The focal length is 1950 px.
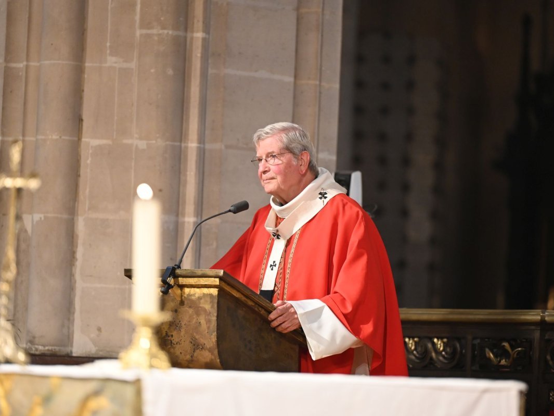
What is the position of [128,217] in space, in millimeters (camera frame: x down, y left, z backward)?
(61, 912, -11971)

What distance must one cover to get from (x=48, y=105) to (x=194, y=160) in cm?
97

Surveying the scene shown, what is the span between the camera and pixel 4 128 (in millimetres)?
12505

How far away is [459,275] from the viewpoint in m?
14.4

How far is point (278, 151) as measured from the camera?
874cm

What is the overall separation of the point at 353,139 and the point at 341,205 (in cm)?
584

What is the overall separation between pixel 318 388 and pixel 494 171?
9.85 meters

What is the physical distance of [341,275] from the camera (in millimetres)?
8187

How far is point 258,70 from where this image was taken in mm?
12399

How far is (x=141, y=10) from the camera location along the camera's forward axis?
12135 millimetres

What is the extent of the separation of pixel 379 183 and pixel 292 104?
2.28m

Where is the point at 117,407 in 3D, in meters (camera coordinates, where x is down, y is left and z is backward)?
(0.50, 0.40, -4.86)

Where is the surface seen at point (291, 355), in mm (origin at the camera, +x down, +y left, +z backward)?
(583, -57, -7703)

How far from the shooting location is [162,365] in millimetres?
4989

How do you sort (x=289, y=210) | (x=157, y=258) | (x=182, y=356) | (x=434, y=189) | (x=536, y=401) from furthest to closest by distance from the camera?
1. (x=434, y=189)
2. (x=536, y=401)
3. (x=289, y=210)
4. (x=182, y=356)
5. (x=157, y=258)

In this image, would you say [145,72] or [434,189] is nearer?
[145,72]

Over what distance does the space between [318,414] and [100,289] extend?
7.22m

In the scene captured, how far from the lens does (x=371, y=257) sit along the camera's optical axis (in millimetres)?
8350

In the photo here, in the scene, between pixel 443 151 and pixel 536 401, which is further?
pixel 443 151

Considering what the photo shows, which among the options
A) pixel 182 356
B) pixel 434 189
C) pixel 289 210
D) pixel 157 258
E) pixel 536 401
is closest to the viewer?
pixel 157 258

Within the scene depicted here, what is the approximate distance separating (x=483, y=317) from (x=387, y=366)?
3.55 meters

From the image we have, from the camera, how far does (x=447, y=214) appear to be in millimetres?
14621

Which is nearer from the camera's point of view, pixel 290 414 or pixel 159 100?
pixel 290 414
